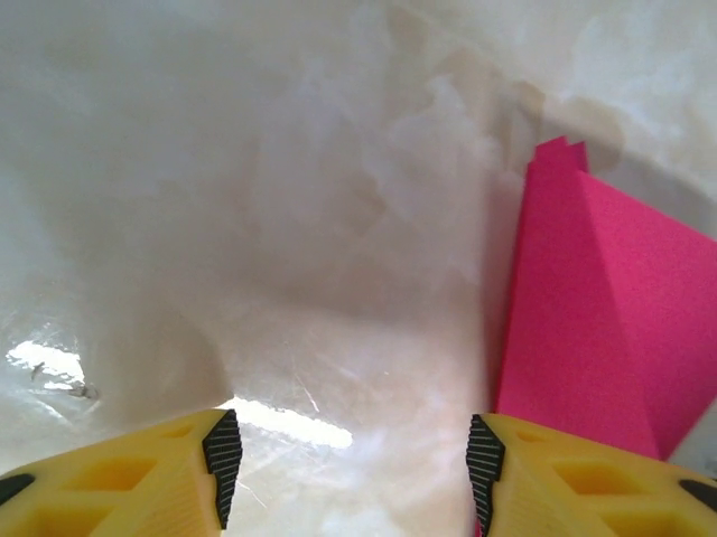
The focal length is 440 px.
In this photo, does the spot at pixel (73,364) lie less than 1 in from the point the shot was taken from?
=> No
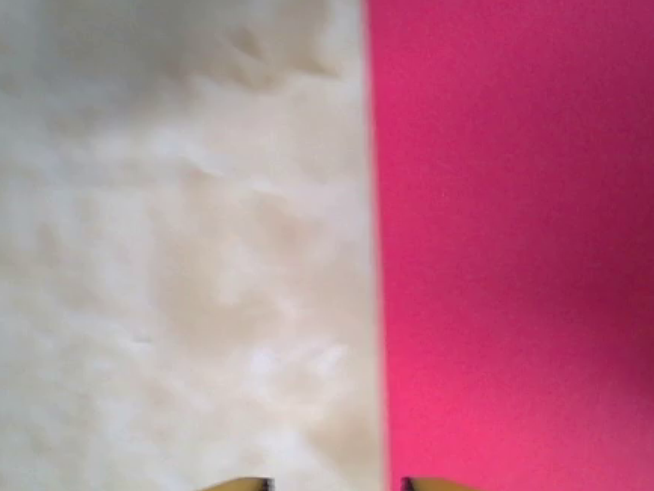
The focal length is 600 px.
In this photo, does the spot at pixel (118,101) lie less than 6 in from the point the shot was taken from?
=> No
